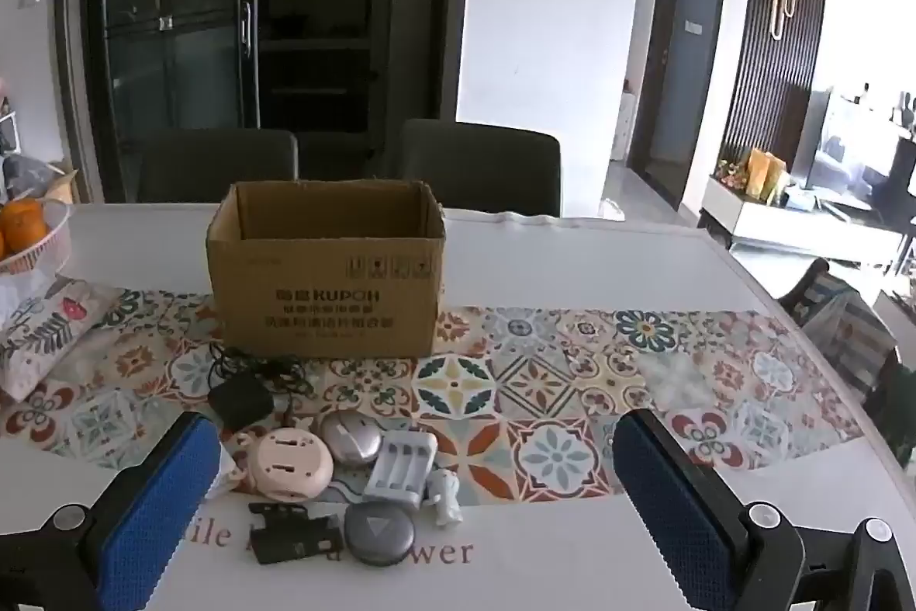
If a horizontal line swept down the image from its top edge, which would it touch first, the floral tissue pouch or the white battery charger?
the floral tissue pouch
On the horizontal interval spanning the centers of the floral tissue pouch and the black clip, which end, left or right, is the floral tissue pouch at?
left
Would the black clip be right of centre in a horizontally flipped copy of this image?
yes
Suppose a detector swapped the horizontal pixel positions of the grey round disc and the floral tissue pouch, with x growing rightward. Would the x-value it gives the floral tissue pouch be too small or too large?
too large
